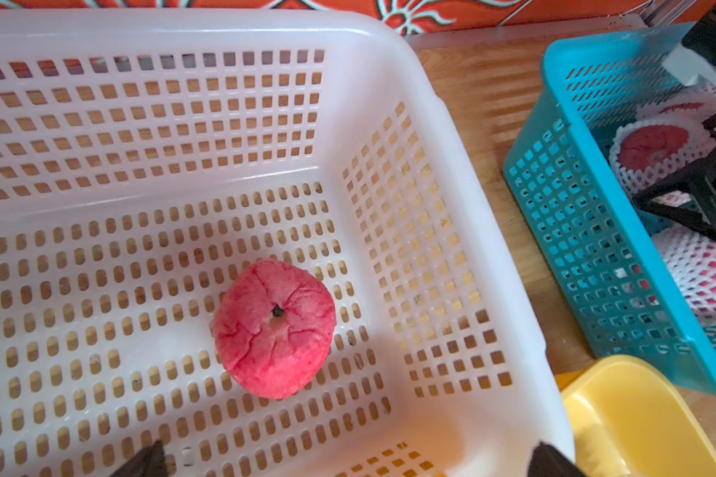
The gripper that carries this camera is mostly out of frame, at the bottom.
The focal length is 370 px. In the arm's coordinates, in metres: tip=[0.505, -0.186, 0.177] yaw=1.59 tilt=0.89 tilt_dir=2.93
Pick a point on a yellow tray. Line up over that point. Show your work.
Yellow tray: at (639, 433)
Spot straight below the gripper: (284, 437)
Gap right in the image ≈ 0.257 m
Gap up in the image ≈ -0.002 m
Image right, in the arm's axes = (cos(yaw), sin(yaw)) = (cos(1.59), sin(1.59)) = (-0.019, 1.000)
Image up, in the arm's axes = (-sin(yaw), cos(yaw)) = (-1.000, -0.019)
Move = gap right × image right + gap up × image up = 0.257 × (-0.019, 1.000) + (-0.002) × (-1.000, -0.019) = (-0.003, 0.257) m
Goal = tip + move = (0.505, -0.186) + (-0.003, 0.257) = (0.502, 0.071) m
Length of the move = √((-0.003)² + 0.257²) = 0.257 m
Already lined up (within 0.02 m)? 0.257 ≥ 0.02, so no
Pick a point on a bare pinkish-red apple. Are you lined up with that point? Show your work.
Bare pinkish-red apple: at (274, 319)
Spot straight below the gripper: (284, 437)
Gap right in the image ≈ -0.016 m
Gap up in the image ≈ 0.052 m
Image right, in the arm's axes = (cos(yaw), sin(yaw)) = (cos(1.59), sin(1.59)) = (-0.019, 1.000)
Image up, in the arm's axes = (-sin(yaw), cos(yaw)) = (-1.000, -0.019)
Move = gap right × image right + gap up × image up = -0.016 × (-0.019, 1.000) + 0.052 × (-1.000, -0.019) = (-0.052, -0.017) m
Goal = tip + move = (0.505, -0.186) + (-0.052, -0.017) = (0.453, -0.203) m
Length of the move = √((-0.052)² + (-0.017)²) = 0.055 m
Lined up (within 0.02 m)? 0.055 ≥ 0.02, so no
